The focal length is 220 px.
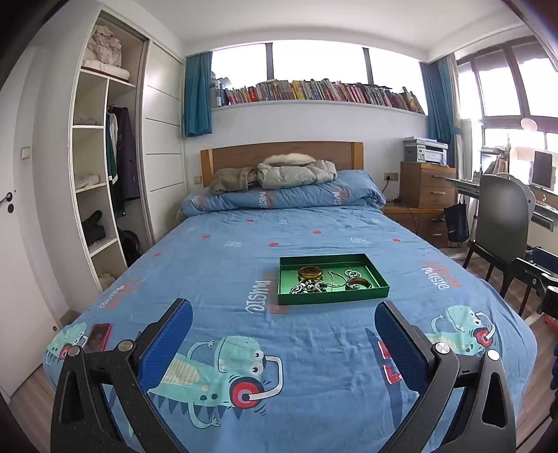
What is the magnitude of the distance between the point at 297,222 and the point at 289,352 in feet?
2.873

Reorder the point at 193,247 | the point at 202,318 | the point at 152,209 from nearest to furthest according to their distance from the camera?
the point at 202,318
the point at 193,247
the point at 152,209

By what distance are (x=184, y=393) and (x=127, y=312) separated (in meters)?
0.351

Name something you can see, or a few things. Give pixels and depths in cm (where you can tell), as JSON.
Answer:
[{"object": "red phone", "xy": [99, 336]}, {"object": "green tray", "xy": [331, 300], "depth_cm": 51.9}, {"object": "amber bangle", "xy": [309, 272]}]

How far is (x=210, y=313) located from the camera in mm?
500

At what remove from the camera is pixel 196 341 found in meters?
0.410

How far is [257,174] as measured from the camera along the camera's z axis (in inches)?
62.04

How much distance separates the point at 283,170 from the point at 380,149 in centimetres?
110.6

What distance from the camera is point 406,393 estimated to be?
255 millimetres

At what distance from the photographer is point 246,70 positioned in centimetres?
176.2

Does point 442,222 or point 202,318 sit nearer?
point 202,318

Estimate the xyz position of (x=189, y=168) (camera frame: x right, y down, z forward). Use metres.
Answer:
(-0.961, -0.705, 1.966)

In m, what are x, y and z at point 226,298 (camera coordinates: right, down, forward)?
(-0.157, 0.167, 0.558)

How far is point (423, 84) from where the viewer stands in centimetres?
156.7

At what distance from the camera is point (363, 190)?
152.5 cm

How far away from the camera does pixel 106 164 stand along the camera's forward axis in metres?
0.977

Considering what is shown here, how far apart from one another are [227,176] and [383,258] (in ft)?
4.111

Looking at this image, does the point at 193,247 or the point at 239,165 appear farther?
the point at 239,165
